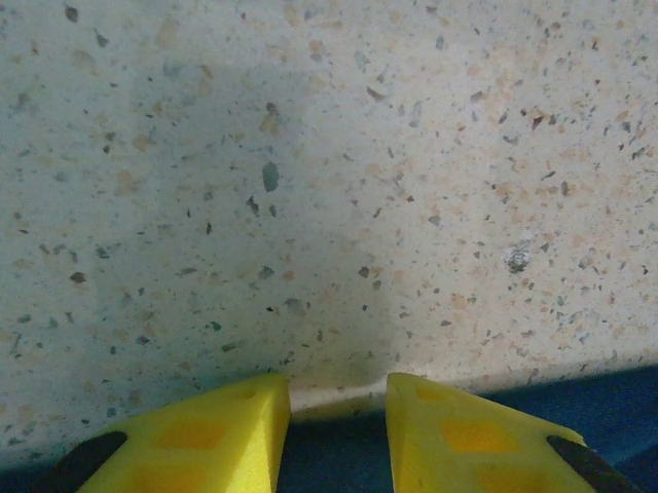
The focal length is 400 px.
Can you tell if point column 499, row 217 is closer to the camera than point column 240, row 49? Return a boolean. false
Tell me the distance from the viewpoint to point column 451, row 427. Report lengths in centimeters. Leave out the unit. 6.8
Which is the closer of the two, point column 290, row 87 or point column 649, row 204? point column 290, row 87
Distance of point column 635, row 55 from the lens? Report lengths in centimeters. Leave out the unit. 9.2
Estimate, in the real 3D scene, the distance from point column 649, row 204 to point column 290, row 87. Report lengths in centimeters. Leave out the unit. 9.8
